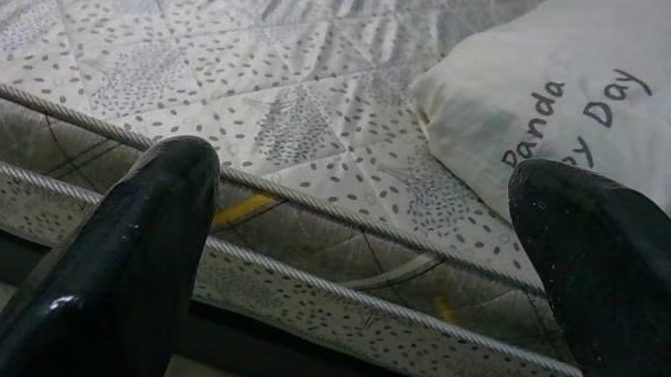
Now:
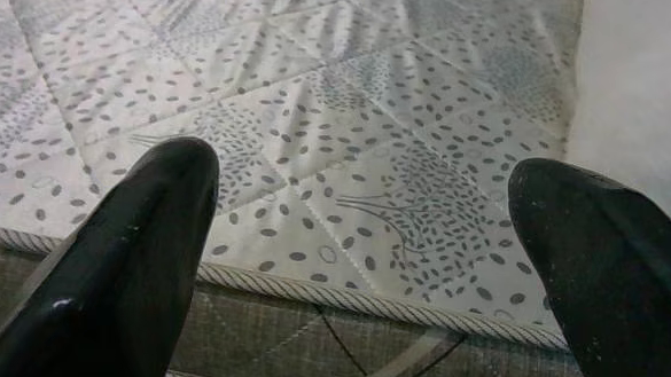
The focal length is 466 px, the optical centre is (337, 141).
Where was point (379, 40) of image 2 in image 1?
[415, 54]
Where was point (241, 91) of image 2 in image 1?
[316, 78]
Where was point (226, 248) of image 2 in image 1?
[309, 184]
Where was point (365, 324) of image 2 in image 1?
[388, 243]
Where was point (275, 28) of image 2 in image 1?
[340, 30]
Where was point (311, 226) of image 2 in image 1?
[361, 180]
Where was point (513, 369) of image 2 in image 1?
[469, 282]
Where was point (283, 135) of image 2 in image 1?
[345, 117]
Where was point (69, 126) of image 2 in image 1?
[199, 83]
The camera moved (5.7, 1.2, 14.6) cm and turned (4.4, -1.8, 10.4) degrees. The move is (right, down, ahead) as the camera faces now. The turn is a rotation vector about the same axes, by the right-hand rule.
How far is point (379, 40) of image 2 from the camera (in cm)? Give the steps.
Same point in image 1: (415, 54)
Lens distortion: small
Without the rotation = (415, 54) rotated by (-4.4, 1.8, -10.4) degrees = (415, 76)
Shift in x = 415 - 379 = 36 px
Pixels from centre = 415 - 337 = 78 px
Depth = (focal length * move right - pixels from centre * move ahead) / shift = (466 * 5.7 - 78 * 14.6) / 36 = (2656.2 - 1138.8) / 36 = 1517.4 / 36 = 42.2 cm
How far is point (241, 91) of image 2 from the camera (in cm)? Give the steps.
Same point in image 1: (316, 78)
Lens distortion: small
Without the rotation = (316, 78) rotated by (-4.4, 1.8, -10.4) degrees = (323, 117)
Shift in x = 323 - 241 = 82 px
Pixels from centre = 323 - 337 = -14 px
Depth = (focal length * move right - pixels from centre * move ahead) / shift = (466 * 5.7 - (-14) * 14.6) / 82 = (2656.2 - (-204.4)) / 82 = 2860.6 / 82 = 34.9 cm
